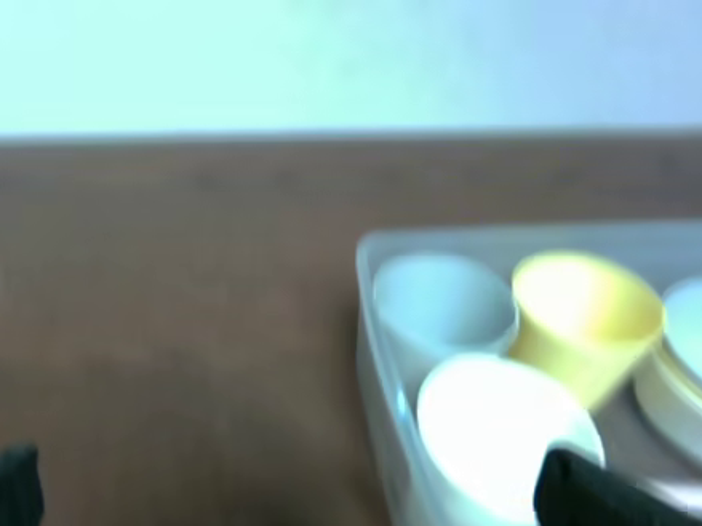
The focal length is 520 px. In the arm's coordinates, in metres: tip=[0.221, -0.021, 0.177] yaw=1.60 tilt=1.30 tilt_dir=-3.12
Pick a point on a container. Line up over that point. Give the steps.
Container: at (382, 346)
Spot straight below the gripper: below the picture
Gap right in the picture ≈ 0.049 m
Gap up in the picture ≈ 0.115 m
Picture right, in the arm's axes = (cos(yaw), sin(yaw)) = (cos(1.60), sin(1.60)) = (-0.029, 1.000)
Picture up, in the arm's axes = (-sin(yaw), cos(yaw)) = (-1.000, -0.029)
Move = gap right × picture right + gap up × picture up = 0.049 × (-0.029, 1.000) + 0.115 × (-1.000, -0.029) = (-0.116, 0.046) m
New position = tip + move = (0.221, -0.021) + (-0.116, 0.046) = (0.105, 0.025) m
Length of the move = √((-0.116)² + 0.046²) = 0.125 m
Lined up before the move (within 0.02 m)? 0.125 ≥ 0.02, so no
